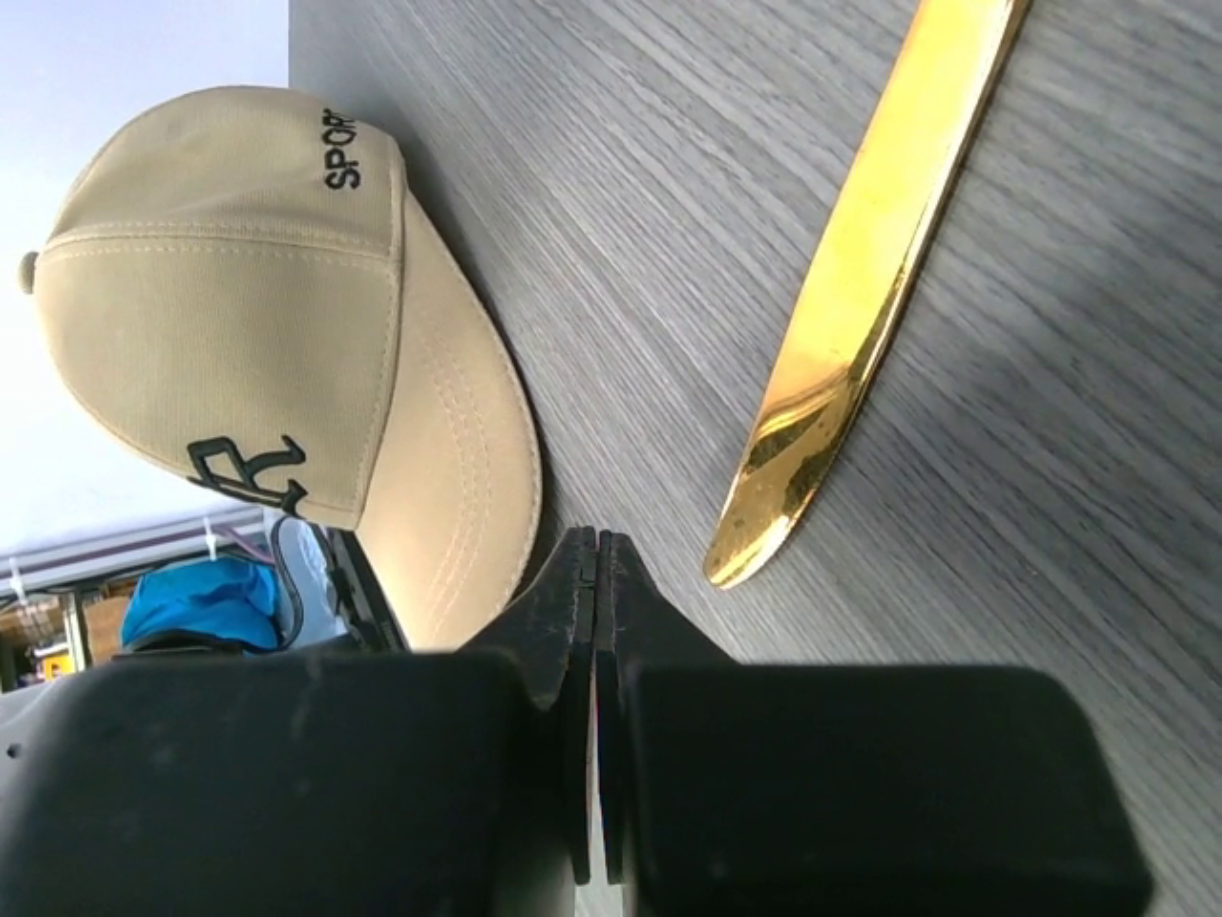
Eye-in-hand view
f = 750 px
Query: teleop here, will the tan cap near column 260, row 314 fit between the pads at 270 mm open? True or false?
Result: true
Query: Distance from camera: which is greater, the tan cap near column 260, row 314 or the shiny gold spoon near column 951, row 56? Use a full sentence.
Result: Given the tan cap near column 260, row 314 and the shiny gold spoon near column 951, row 56, the farther one from the lens is the tan cap.
